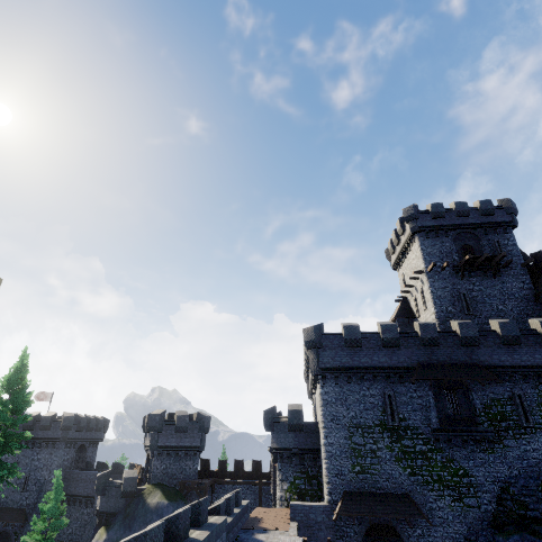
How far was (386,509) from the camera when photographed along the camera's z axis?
25.7 m

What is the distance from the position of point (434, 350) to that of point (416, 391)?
3.61m

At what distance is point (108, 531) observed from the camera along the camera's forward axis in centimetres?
3400

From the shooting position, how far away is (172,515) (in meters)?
13.3

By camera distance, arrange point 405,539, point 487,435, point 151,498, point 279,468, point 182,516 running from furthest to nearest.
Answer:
point 151,498, point 279,468, point 487,435, point 405,539, point 182,516

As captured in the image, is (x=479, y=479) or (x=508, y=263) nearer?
(x=479, y=479)

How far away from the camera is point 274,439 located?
1345 inches

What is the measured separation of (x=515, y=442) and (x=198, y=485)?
102ft

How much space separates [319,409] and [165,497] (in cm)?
1904

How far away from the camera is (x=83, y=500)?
150 feet

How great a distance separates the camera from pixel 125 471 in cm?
3723

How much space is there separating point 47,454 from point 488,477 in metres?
49.9

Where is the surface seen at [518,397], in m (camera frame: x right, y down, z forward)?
(18.32, 9.33, 28.41)

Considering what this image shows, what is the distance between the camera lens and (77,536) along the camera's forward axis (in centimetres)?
4434

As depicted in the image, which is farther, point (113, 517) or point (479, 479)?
point (113, 517)

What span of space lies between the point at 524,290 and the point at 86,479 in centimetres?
5578

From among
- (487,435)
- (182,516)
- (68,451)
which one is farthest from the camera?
(68,451)

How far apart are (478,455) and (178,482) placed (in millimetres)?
28862

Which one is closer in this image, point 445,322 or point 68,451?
point 445,322

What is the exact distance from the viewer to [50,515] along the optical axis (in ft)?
108

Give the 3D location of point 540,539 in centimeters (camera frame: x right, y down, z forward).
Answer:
(1588, 1585, 2315)

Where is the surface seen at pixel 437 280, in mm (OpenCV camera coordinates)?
(17202, 901, 38598)

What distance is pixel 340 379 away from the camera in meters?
29.9
